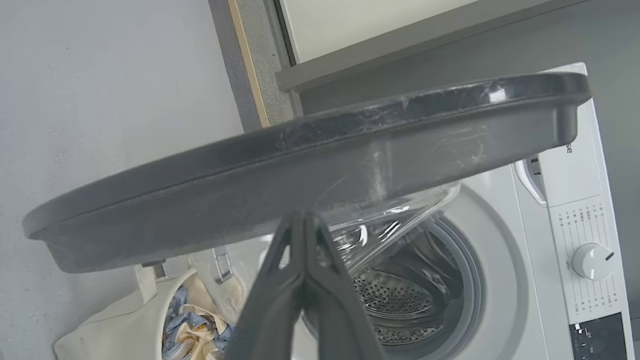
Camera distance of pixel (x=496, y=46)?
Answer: 1299 mm
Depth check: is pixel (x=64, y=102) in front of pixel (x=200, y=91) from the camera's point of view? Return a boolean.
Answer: true
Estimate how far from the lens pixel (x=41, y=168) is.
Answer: 579 mm
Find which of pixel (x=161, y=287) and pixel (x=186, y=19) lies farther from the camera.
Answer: pixel (x=186, y=19)
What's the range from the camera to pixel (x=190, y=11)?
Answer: 1208 mm
